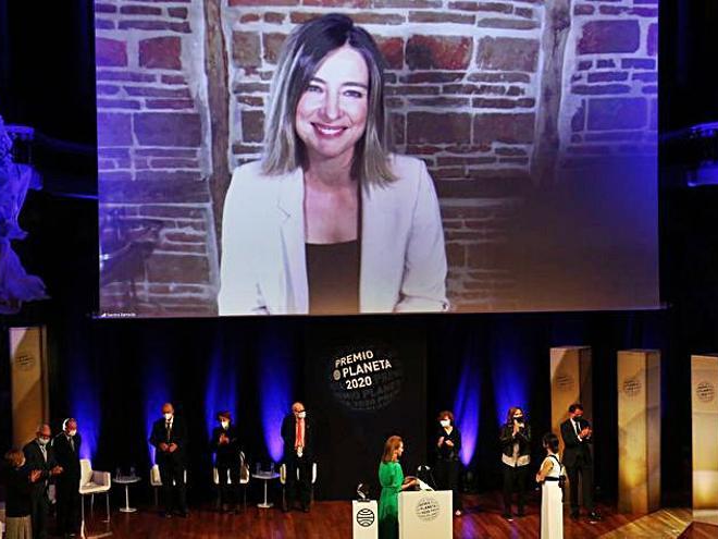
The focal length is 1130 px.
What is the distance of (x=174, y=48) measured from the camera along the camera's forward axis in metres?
11.5

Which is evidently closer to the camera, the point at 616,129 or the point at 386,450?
the point at 386,450

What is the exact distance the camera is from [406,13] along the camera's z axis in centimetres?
1170

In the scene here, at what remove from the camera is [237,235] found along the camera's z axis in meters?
11.7

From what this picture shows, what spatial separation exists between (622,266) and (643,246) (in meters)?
0.31

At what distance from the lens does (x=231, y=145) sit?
38.4ft

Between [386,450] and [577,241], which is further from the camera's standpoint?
[577,241]

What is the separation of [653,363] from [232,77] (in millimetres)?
5495

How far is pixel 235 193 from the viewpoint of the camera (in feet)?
38.5

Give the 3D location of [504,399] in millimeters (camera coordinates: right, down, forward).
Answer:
(1745, 1557, 13642)

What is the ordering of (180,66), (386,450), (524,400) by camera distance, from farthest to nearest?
(524,400) → (180,66) → (386,450)

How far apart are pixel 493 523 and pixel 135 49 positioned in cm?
622

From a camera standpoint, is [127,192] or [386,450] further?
[127,192]

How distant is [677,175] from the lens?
13875 millimetres

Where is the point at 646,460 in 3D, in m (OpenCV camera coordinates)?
(3.16, 2.09, 12.49)

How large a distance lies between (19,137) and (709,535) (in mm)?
8518

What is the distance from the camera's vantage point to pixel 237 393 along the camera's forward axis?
519 inches

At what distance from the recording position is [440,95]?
11783mm

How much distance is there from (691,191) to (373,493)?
547 cm

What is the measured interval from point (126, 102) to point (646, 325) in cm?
673

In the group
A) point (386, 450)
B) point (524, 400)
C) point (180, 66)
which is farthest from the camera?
point (524, 400)

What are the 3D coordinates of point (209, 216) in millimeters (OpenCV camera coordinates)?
(-1557, -555, 11730)

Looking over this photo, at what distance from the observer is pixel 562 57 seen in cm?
1194
